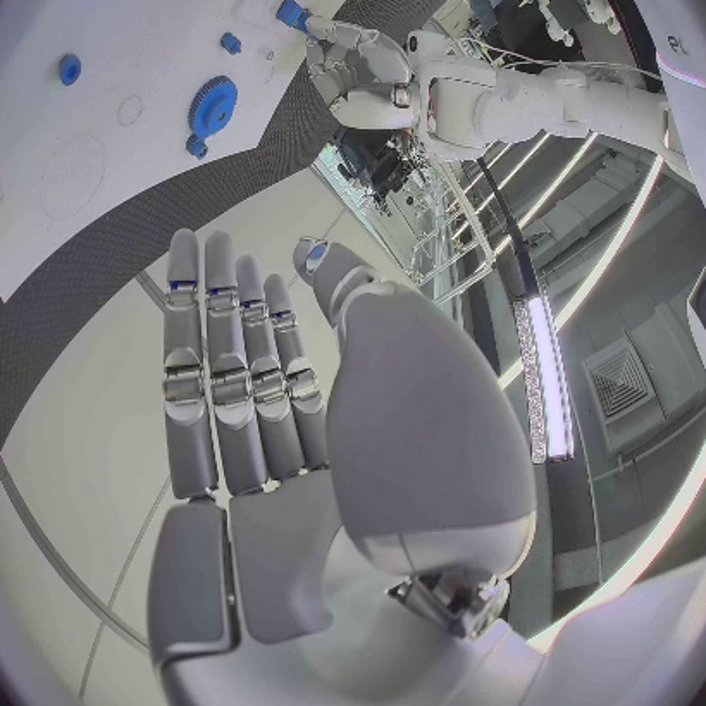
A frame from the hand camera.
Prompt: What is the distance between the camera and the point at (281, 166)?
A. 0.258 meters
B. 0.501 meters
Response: B

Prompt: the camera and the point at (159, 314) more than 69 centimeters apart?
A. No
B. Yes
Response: B

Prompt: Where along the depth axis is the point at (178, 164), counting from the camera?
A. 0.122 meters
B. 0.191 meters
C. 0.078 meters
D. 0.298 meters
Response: B

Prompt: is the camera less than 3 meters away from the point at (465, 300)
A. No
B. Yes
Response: B

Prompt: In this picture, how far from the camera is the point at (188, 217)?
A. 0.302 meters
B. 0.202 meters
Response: A

